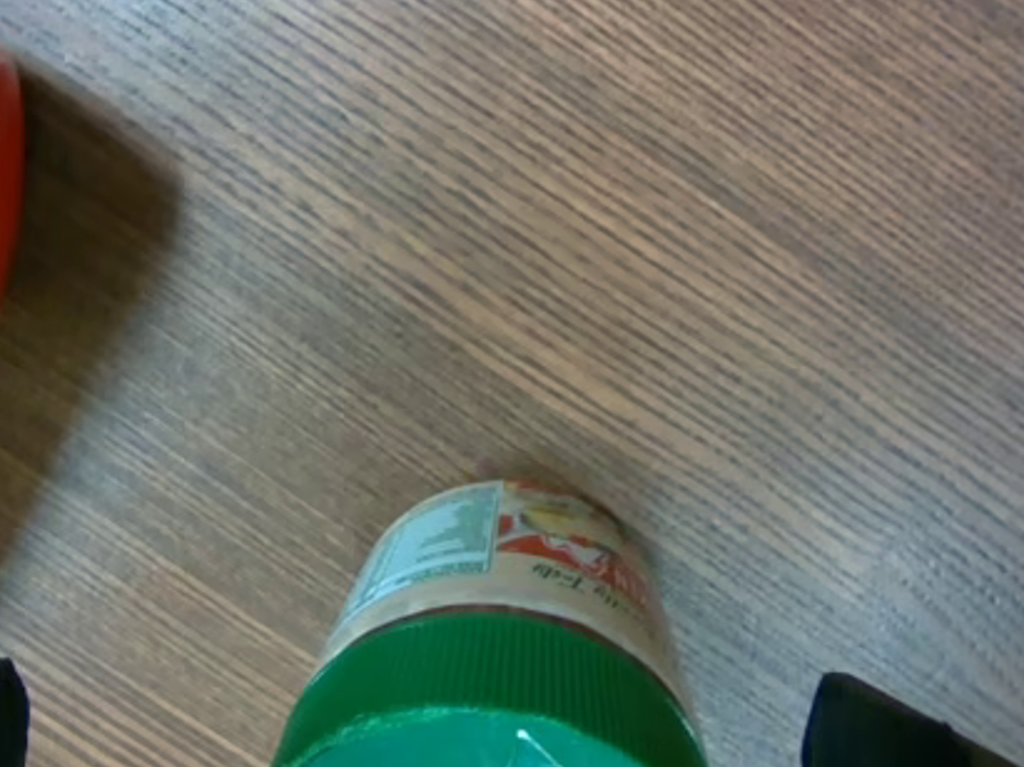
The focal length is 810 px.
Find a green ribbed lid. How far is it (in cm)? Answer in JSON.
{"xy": [492, 750], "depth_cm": 10.0}
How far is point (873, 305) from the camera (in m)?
0.156
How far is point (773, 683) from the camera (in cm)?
18.0
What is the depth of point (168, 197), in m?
0.172
